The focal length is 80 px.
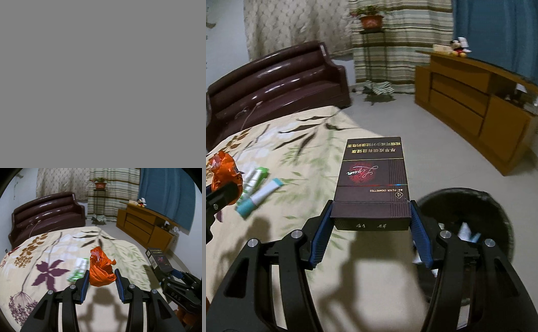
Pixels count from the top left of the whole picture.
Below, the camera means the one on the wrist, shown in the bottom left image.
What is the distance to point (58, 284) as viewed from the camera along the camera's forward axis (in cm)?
16.2

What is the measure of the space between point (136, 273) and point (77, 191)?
244.0 centimetres

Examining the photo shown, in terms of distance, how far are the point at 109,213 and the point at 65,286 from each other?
2.190 metres

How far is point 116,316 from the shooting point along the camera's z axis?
0.396ft

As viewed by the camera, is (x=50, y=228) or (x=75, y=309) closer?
(x=75, y=309)

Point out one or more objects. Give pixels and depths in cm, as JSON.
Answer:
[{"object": "bed", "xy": [37, 243], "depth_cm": 30.4}]

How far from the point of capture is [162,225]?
3.234 feet

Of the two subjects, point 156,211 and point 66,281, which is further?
point 156,211

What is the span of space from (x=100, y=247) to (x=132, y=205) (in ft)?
4.402

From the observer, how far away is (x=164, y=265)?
143mm

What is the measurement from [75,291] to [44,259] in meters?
0.227

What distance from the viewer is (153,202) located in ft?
3.767

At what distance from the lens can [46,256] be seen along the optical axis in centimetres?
22.7

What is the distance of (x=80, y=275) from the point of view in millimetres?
171

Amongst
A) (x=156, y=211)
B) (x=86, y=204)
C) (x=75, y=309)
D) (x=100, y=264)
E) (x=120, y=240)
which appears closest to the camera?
(x=75, y=309)

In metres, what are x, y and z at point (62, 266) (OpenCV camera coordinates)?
(-0.119, 0.041, 0.205)

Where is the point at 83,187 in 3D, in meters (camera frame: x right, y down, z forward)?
(-0.545, -1.862, 1.585)

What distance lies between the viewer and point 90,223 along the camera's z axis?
6.599ft
